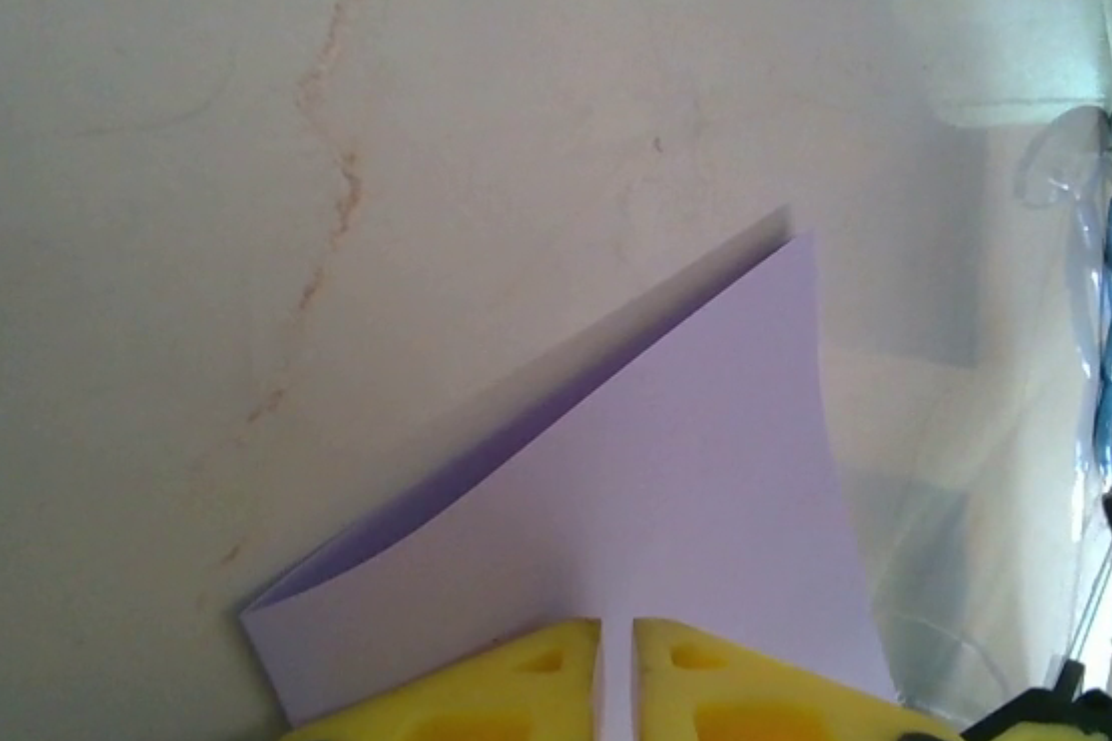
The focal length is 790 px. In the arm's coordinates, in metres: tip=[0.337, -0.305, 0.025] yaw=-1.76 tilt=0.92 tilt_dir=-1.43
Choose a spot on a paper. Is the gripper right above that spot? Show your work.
Paper: at (678, 497)
Where the gripper would land: (568, 638)
Error right in the picture ≈ 0.023 m
Error up in the picture ≈ 0.013 m
Picture right, in the arm's axes = (cos(yaw), sin(yaw)) = (cos(-1.76), sin(-1.76)) = (-0.188, -0.982)
Picture up, in the arm's axes = (-sin(yaw), cos(yaw)) = (0.982, -0.188)
Move = error right × picture right + error up × picture up = 0.023 × (-0.188, -0.982) + 0.013 × (0.982, -0.188) = (0.008, -0.025) m
Goal = tip + move = (0.337, -0.305) + (0.008, -0.025) = (0.345, -0.330) m
Length of the move = √(0.008² + (-0.025)²) = 0.026 m
Lined up (within 0.02 m)? 0.026 ≥ 0.02, so no
